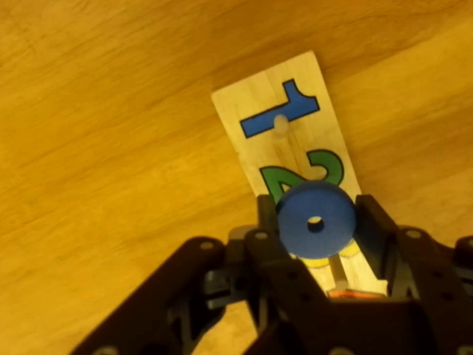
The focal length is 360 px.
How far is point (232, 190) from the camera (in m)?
0.212
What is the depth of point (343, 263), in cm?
22.1
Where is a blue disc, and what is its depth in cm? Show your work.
Location: (316, 206)
Endpoints: (312, 181), (321, 258)
Apparent span = √((321 − 312)² + (258 − 181)²) = 78 px
True span ≈ 3.6 cm
Distance = focal length × true span ÷ apparent span = 360 × 3.6 ÷ 78 = 16.6 cm
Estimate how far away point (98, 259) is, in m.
0.231
